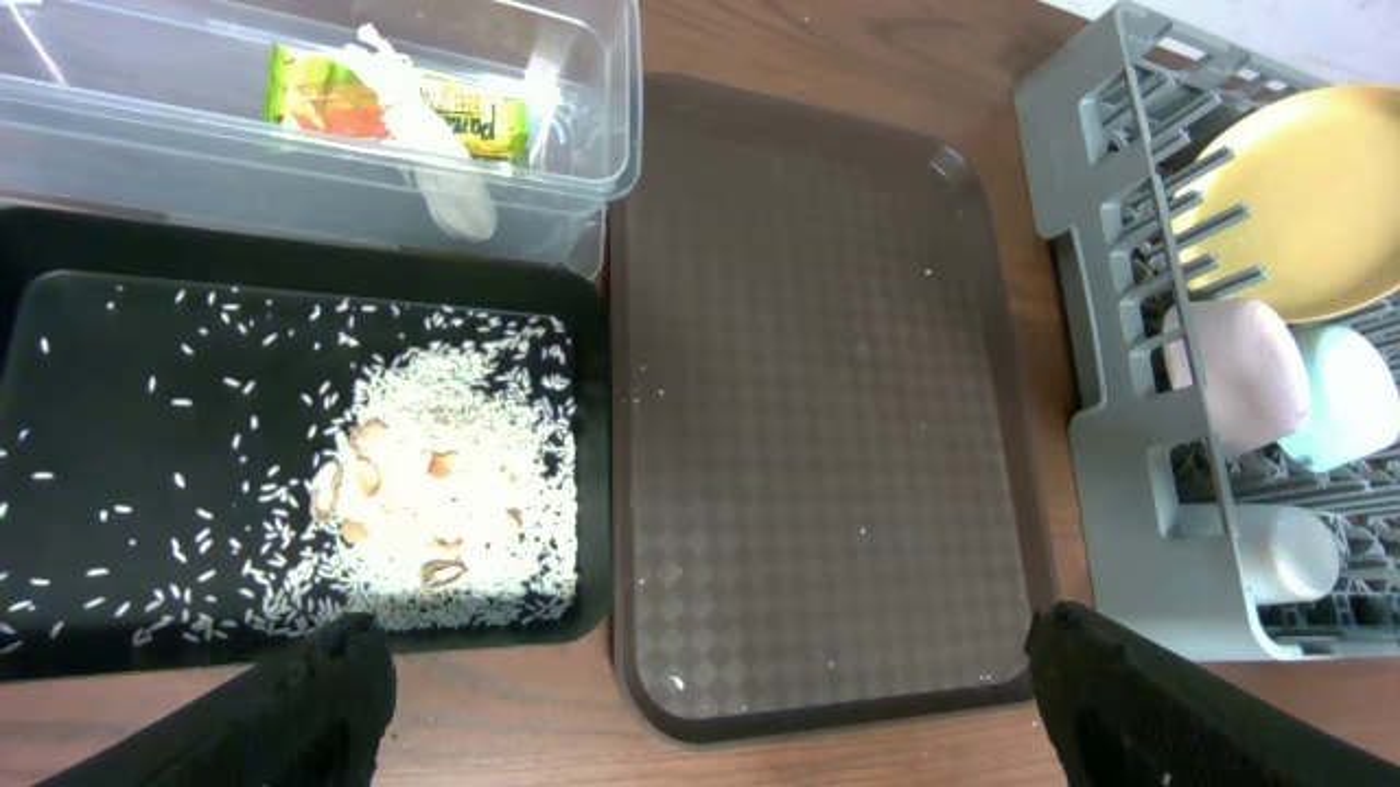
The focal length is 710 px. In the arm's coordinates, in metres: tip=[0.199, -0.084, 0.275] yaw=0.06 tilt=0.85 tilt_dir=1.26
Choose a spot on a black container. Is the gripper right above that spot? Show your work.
Black container: pixel (75, 243)
Spot straight below the gripper: (476, 631)
Gap right in the image ≈ -0.189 m
Gap up in the image ≈ 0.159 m
Image right, in the arm's axes = (cos(yaw), sin(yaw)) = (cos(0.06), sin(0.06)) = (0.998, 0.060)
Image up, in the arm's axes = (-sin(yaw), cos(yaw)) = (-0.060, 0.998)
Move = gap right * image right + gap up * image up = -0.189 * (0.998, 0.060) + 0.159 * (-0.060, 0.998) = (-0.198, 0.147) m
Target = tip + move = (0.199, -0.084) + (-0.198, 0.147) = (0.001, 0.063) m
Distance to move = sqrt((-0.198)^2 + 0.147^2) = 0.247 m
Lined up (within 0.02 m)? 0.247 >= 0.02, so no
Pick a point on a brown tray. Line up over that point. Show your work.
Brown tray: pixel (834, 556)
Spot straight below the gripper: (476, 631)
Gap right in the image ≈ 0.201 m
Gap up in the image ≈ 0.044 m
Image right, in the arm's axes = (cos(yaw), sin(yaw)) = (cos(0.06), sin(0.06)) = (0.998, 0.060)
Image up, in the arm's axes = (-sin(yaw), cos(yaw)) = (-0.060, 0.998)
Move = gap right * image right + gap up * image up = 0.201 * (0.998, 0.060) + 0.044 * (-0.060, 0.998) = (0.198, 0.056) m
Target = tip + move = (0.199, -0.084) + (0.198, 0.056) = (0.397, -0.028) m
Distance to move = sqrt(0.198^2 + 0.056^2) = 0.206 m
Lined up to begin with (within 0.02 m)? 0.206 >= 0.02, so no
